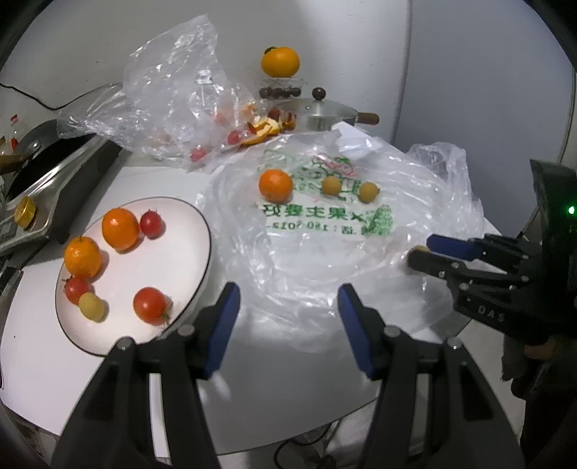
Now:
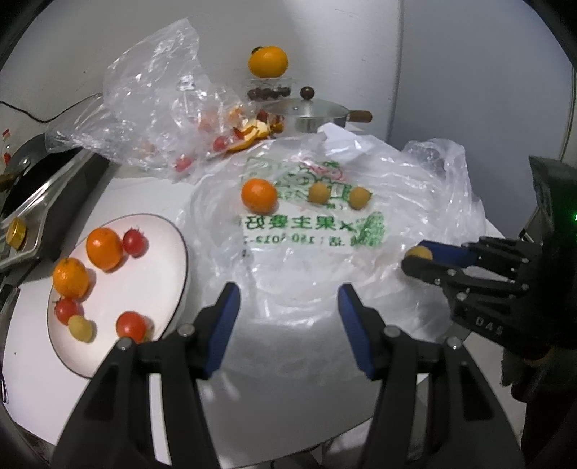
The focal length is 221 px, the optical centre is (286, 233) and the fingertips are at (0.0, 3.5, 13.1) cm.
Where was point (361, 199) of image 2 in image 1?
[370, 193]
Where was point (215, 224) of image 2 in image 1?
[235, 209]
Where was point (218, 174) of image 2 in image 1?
[238, 163]
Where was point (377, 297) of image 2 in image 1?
[388, 278]
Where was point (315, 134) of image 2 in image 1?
[329, 131]
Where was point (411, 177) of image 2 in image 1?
[416, 176]
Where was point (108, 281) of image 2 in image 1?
[122, 262]
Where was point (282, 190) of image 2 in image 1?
[296, 182]
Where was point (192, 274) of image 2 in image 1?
[214, 255]
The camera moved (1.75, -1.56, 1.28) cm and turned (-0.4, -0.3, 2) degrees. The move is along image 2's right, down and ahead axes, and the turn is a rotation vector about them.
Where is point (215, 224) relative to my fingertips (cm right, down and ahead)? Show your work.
Match in image 1: (235, 209)
Lens distortion: too large to triangulate
Depth by eye ≈ 18.7 cm
Right of the camera ≈ -6.2 cm
Down from the camera ≈ -0.7 cm
Offset = (right, down, depth) - fingertips = (-6.2, -0.7, 18.7) - (0.0, 3.5, 13.1) = (-6.2, -4.2, 5.6) cm
Would the fingertips close on that exact spot? no
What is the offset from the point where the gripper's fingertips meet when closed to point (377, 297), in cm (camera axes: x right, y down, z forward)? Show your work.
Match in image 1: (388, 278)
Lens distortion: small
With the camera's turn undone = (388, 278) rotated by (0.4, 0.3, -2) degrees = (391, 273)
Disparity in y = 273 - 297 = -24 px
Pixels from centre = 273 - 233 = 40 px
Depth = (focal length * move down - pixels from centre * move ahead) / disparity = (221 * (-1.56) - 40 * 1.28) / (-24) = (-344.76 - 51.2) / (-24) = -395.96 / (-24) = 16.5 cm
Right of the camera ≈ 7.4 cm
Down from the camera ≈ 5.3 cm
Offset = (right, down, depth) - fingertips = (7.4, 5.3, 16.5) - (0.0, 3.5, 13.1) = (7.4, 1.8, 3.4) cm
Would the fingertips close on that exact spot? no
